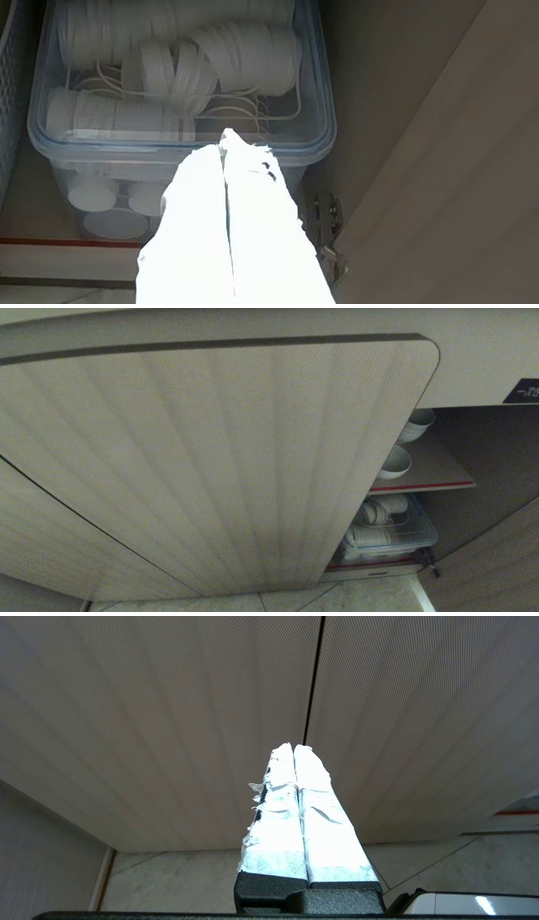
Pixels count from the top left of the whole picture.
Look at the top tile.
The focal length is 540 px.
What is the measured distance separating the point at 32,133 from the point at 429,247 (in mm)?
363

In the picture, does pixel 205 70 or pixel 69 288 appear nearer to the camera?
pixel 205 70

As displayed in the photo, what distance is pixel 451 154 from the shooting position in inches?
15.08

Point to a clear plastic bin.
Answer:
(180, 144)

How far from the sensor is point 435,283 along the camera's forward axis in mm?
404

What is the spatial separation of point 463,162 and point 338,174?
0.827 feet

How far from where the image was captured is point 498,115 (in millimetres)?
330

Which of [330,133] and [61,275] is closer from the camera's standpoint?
[330,133]

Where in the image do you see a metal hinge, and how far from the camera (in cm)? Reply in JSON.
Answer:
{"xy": [325, 233], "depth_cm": 63.7}

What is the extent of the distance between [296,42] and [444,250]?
33.2 cm

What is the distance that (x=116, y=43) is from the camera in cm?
61.5

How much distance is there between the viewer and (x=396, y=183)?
46.5 centimetres

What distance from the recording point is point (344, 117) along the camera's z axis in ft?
1.947

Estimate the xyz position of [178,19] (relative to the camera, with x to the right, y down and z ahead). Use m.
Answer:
(-0.107, -0.154, 0.632)

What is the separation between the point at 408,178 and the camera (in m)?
0.445

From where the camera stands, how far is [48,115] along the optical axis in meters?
0.512

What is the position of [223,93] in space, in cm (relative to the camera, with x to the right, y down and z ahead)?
(-5.5, -6.6, 62.6)

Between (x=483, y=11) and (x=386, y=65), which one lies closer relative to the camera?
(x=483, y=11)

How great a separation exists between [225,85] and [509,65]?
0.350 meters
